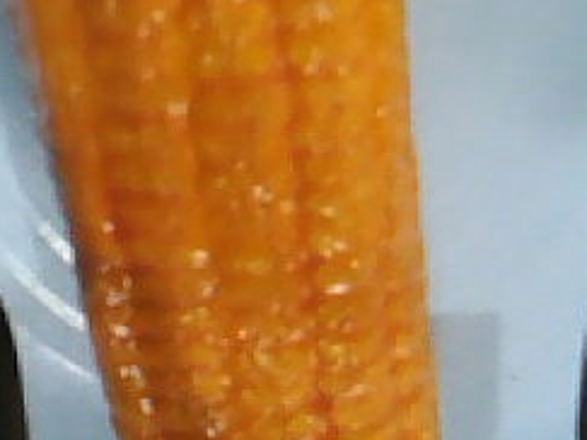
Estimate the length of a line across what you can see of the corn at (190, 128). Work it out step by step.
Physical size: about 3.6 cm
Edge pixels: (52, 137), (409, 115)
Size in pixels = sqrt((409 - 52)^2 + (137 - 115)^2) = 358 px
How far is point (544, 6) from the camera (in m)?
0.155
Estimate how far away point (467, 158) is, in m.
0.161
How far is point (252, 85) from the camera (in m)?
0.113
